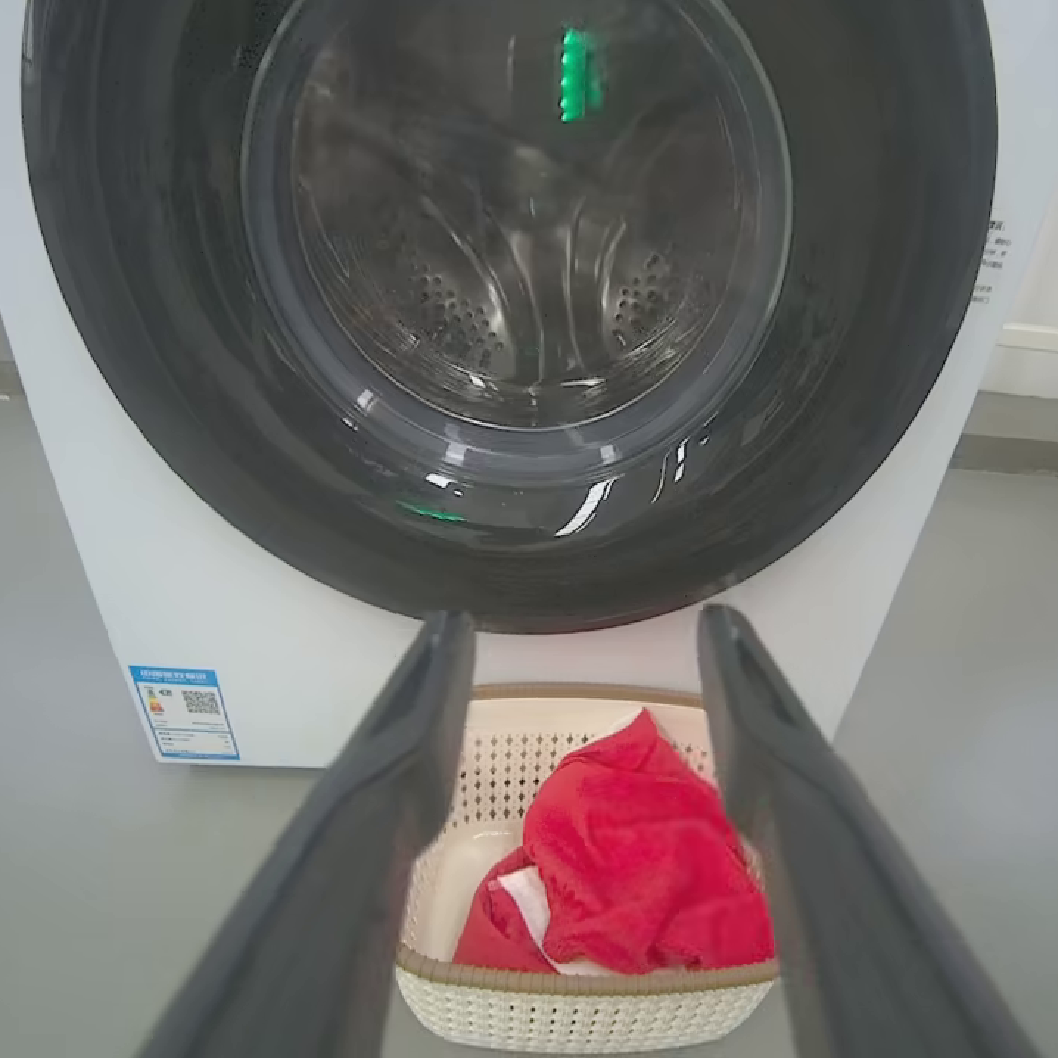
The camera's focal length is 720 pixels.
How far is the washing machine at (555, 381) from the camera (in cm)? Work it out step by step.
Actual size ~ 60.3 cm
Edges: (22, 381), (977, 381)
Size in pixels = 977 - 22 = 955 px
Distance from the camera = focal length * actual size / size in pixels = 720 * 60.3 / 955 = 45.5 cm
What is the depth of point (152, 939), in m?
0.48
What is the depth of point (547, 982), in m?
0.43
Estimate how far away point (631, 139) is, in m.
0.43
